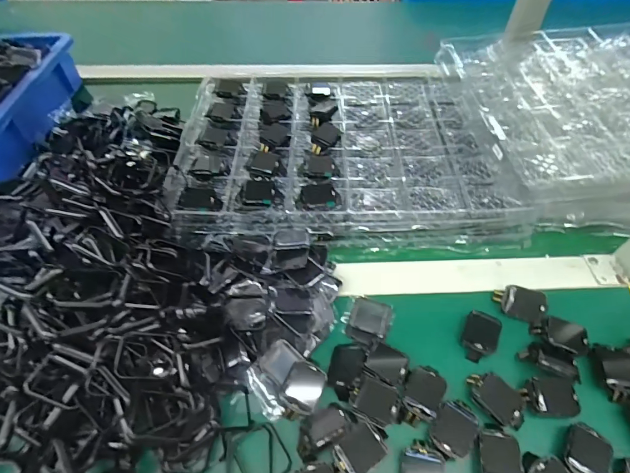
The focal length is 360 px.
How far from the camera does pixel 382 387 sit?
1.047 feet

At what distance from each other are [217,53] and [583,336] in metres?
1.25

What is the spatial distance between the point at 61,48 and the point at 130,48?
22.20 inches

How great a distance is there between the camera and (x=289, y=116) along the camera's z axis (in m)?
0.52

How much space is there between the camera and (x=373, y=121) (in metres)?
0.53

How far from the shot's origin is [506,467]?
0.28 m

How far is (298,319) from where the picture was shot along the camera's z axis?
0.36 metres

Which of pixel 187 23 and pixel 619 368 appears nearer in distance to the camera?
pixel 619 368

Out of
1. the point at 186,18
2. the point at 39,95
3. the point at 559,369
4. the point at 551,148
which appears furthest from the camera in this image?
the point at 186,18

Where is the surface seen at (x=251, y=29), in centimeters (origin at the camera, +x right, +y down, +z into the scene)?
(-20.4, -67.8, 119.6)

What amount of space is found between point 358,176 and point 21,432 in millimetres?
405

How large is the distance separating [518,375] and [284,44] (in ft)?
4.07

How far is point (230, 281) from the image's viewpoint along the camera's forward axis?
1.186 feet

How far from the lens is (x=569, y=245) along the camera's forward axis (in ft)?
1.57

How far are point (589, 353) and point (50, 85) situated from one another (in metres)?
0.77

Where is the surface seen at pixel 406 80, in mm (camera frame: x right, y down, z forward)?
(150, -252, 579)

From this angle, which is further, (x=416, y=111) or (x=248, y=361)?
(x=416, y=111)

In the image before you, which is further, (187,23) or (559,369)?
(187,23)

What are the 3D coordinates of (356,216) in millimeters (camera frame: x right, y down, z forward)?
(50, -23, 419)

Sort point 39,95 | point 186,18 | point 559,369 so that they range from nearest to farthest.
1. point 559,369
2. point 39,95
3. point 186,18

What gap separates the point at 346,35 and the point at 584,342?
1.17m

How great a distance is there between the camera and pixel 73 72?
24.08 inches

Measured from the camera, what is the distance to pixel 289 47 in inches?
49.07
